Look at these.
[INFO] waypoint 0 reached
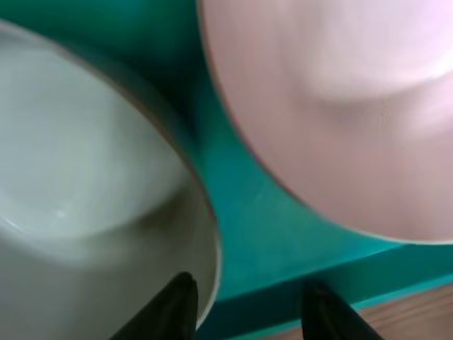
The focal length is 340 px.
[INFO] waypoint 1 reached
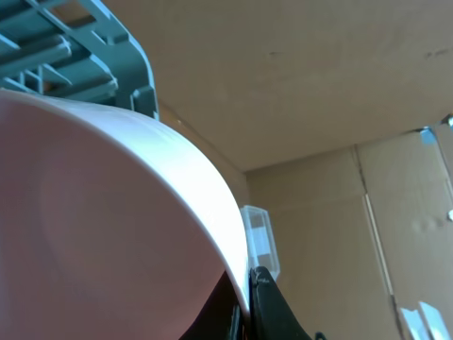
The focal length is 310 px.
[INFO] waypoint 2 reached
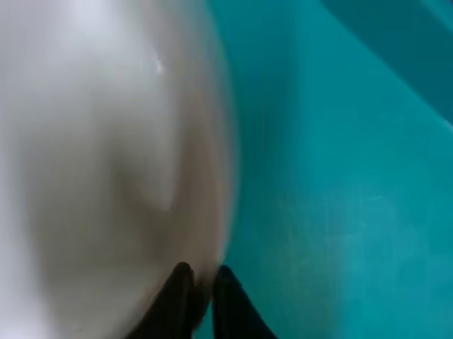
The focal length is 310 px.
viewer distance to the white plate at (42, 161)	9.1 centimeters
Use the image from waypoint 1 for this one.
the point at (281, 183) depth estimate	129.2 centimeters
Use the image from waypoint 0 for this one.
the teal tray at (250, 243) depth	15.0 centimeters
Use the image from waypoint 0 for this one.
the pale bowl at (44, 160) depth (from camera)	13.1 centimeters
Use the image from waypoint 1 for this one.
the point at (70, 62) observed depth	30.3 centimeters
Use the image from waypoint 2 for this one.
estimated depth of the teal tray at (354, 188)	11.1 centimeters
